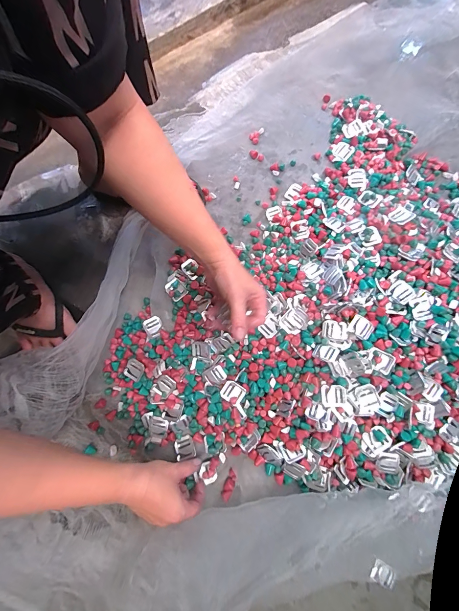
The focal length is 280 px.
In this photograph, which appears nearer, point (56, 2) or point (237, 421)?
point (56, 2)

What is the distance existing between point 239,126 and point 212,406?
0.537 m

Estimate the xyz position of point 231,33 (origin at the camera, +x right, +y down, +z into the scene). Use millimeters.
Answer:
(5, -793, 811)

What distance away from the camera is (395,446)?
1.321 feet

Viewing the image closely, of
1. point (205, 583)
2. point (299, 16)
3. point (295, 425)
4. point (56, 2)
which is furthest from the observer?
point (299, 16)

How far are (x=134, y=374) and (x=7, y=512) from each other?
0.697ft

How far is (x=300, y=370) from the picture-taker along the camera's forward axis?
17.24 inches

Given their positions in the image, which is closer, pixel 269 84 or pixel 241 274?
pixel 241 274

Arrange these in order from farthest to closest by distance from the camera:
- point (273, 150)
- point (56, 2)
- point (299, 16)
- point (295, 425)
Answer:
point (299, 16)
point (273, 150)
point (295, 425)
point (56, 2)

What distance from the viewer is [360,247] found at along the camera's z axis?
1.558 ft

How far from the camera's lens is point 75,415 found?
0.447m

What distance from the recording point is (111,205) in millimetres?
543

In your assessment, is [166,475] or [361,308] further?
[361,308]

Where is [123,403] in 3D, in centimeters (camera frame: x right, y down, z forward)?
(-17.3, 16.1, 45.5)

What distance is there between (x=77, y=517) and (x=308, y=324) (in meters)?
0.410

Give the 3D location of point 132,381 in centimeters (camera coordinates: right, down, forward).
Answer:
(-15.9, 12.4, 45.5)

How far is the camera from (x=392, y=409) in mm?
411

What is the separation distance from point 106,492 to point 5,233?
0.494 m

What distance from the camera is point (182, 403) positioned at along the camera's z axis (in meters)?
0.443

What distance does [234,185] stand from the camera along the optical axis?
54.4cm

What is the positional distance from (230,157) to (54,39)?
16.58 inches

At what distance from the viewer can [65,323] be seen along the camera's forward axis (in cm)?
45.4

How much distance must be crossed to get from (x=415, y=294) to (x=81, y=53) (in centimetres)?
47.7
